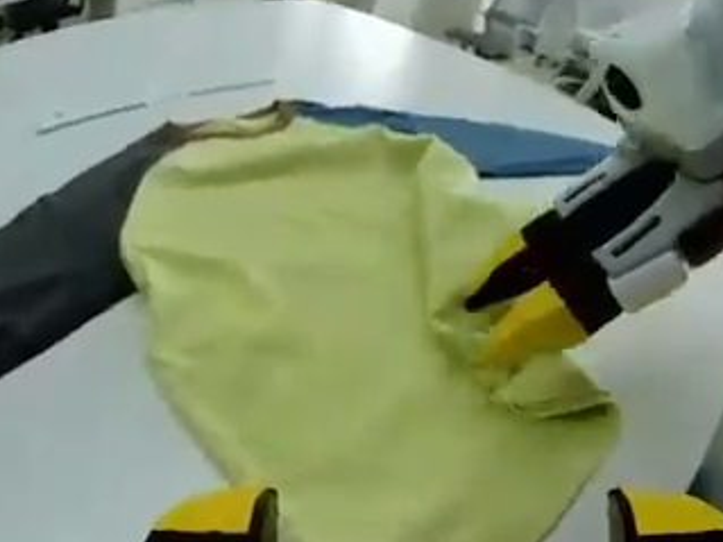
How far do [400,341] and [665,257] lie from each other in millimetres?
137

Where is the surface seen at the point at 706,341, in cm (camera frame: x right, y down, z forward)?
(24.4, 4.9, 27.7)

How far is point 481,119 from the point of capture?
537 millimetres

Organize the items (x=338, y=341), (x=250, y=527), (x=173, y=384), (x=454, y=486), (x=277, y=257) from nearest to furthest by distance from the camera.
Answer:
(x=250, y=527), (x=454, y=486), (x=173, y=384), (x=338, y=341), (x=277, y=257)

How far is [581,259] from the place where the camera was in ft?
0.650

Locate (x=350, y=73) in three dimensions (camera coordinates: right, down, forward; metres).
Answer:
(-0.022, -0.264, 0.609)

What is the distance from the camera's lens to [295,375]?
0.224m

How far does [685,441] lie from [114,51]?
0.842 meters

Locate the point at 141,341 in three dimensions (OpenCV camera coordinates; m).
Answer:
(-0.117, 0.035, 0.232)

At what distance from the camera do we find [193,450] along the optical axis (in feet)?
0.629

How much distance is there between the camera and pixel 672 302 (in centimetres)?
30.8

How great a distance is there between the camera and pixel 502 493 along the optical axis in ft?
0.607

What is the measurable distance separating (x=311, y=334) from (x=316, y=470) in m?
0.076

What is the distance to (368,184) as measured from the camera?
1.200 feet

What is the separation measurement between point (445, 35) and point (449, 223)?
3.296 metres

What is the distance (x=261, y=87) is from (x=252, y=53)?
0.158 metres

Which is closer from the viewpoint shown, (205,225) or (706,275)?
(205,225)

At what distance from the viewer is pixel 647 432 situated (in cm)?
21.5

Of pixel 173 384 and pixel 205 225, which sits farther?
pixel 205 225

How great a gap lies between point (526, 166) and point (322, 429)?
0.339 meters

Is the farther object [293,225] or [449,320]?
[293,225]

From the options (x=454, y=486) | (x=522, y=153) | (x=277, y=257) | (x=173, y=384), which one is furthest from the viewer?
(x=522, y=153)

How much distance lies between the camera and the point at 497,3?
9.736 feet
